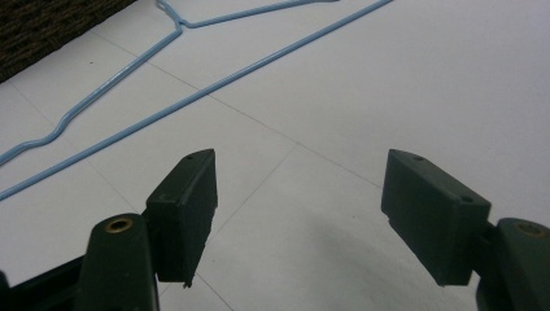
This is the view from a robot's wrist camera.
The estimated depth of the spot at pixel <227, 270> from the camera is 5.4 inches.
Checking the spot at pixel <339, 253> against the spot at pixel <324, 70>, the farther from the camera turns out to be the spot at pixel <324, 70>.
Judging by eye, the spot at pixel <457, 143> is 6.3 inches from the camera.
